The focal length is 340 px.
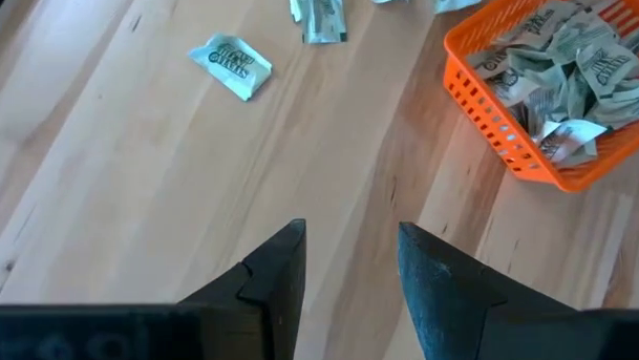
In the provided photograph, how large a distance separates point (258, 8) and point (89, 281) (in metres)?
0.23

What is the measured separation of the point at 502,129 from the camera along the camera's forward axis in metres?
0.21

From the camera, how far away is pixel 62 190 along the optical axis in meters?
0.25

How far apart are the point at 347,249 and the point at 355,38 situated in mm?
156

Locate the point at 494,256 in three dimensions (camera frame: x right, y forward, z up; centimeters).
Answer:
(11.9, 22.8, -5.2)

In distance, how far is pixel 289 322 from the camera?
0.276 feet

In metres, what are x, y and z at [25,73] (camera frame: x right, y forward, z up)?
(-0.225, 0.262, 0.081)

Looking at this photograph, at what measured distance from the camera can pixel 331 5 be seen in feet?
0.82

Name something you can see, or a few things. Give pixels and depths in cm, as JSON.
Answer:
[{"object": "single sachet", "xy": [231, 65], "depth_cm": 25.4}]

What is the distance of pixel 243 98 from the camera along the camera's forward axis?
9.86 inches

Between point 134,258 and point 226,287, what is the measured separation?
0.21 m

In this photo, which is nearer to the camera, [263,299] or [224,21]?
[263,299]

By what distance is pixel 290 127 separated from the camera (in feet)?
0.81

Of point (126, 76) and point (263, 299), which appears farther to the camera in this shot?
point (126, 76)

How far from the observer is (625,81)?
0.20 meters

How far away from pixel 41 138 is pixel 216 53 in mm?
144

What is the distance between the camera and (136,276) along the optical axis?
9.29 inches

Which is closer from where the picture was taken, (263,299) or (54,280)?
(263,299)
